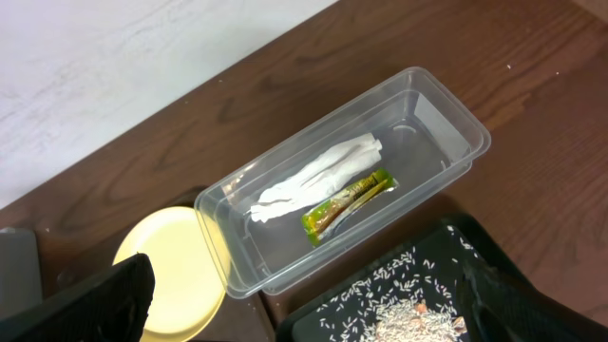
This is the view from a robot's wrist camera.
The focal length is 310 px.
**Question:** From where this photo was taken, how far away is the point at (x=131, y=83)? (in inches) Roughly is fine.
**Answer:** roughly 19 inches

**Question:** Work out how far the point at (x=180, y=278) is from the camera's viewpoint. (in inches) Roughly is fine.
**Answer:** roughly 17 inches

**Question:** I need to know which of the point at (x=509, y=223) and the point at (x=559, y=15) is farther from the camera.
**Answer:** the point at (x=559, y=15)

**Question:** Can you tell me which is farther away, the point at (x=535, y=98) or the point at (x=166, y=147)?
**Answer:** the point at (x=166, y=147)

**Question:** In three-dimensional space, how far apart are the point at (x=180, y=278) and the point at (x=509, y=223)? (in inches) Roughly is fine.
**Answer:** roughly 17 inches

**Question:** In three-dimensional space, how far apart are the point at (x=562, y=139) and the point at (x=166, y=147)? (in inches) Roughly is fine.
**Answer:** roughly 23 inches

